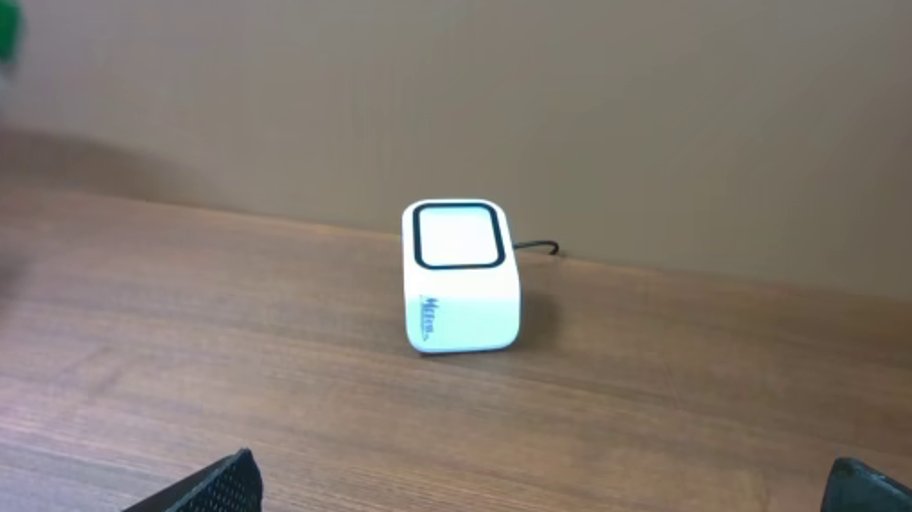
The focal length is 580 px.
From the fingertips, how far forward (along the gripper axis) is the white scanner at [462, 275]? 0.334 meters
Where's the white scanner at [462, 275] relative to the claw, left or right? left
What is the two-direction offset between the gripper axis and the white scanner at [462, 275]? 0.064 meters to the left / 0.118 meters down
